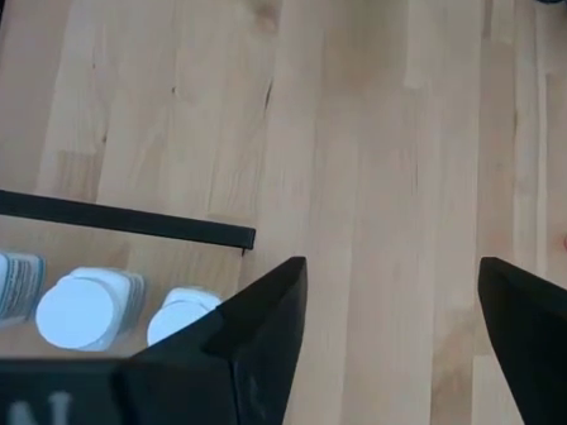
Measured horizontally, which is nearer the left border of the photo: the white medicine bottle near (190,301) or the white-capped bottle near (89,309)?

the white-capped bottle

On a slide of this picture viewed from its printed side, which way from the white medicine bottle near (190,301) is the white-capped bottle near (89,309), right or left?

left

